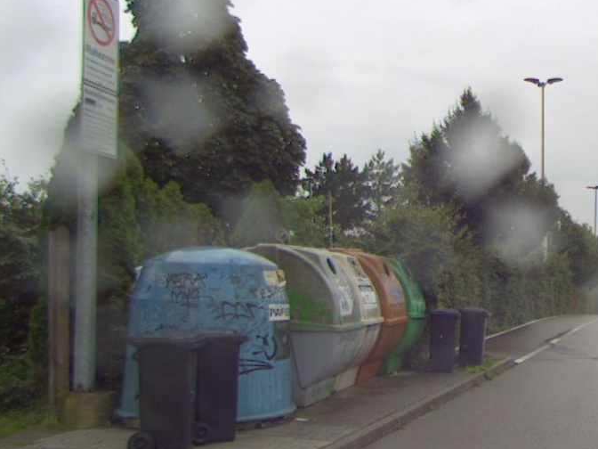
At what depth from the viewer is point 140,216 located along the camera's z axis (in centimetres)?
1012

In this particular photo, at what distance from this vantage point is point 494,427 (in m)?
8.32

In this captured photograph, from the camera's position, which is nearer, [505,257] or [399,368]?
[399,368]

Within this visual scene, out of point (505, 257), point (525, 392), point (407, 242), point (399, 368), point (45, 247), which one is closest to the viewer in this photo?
point (45, 247)

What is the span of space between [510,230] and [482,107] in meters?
4.97

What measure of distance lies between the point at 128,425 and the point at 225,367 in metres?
1.22

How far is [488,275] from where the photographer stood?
24390mm

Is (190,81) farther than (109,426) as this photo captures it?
Yes

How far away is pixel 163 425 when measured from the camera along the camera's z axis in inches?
276

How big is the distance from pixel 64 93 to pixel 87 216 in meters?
1.10

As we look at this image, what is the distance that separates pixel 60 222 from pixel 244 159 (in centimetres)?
727

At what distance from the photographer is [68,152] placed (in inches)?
374

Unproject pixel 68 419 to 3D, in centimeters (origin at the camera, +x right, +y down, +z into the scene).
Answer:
(-203, 172, 861)

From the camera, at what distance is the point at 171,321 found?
8211 millimetres

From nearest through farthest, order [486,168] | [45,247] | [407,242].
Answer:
[45,247] → [407,242] → [486,168]

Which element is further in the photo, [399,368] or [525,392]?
[399,368]

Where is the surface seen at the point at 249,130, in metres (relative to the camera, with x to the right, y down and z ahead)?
(-0.79, -1.59, 16.33)

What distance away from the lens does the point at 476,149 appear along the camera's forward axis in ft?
77.1

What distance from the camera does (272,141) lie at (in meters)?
16.6

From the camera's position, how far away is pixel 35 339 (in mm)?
9406

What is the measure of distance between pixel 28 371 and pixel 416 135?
16.9m

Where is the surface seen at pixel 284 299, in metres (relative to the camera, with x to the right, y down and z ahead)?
(-0.12, 0.77, 9.50)

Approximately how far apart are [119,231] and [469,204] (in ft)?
51.4
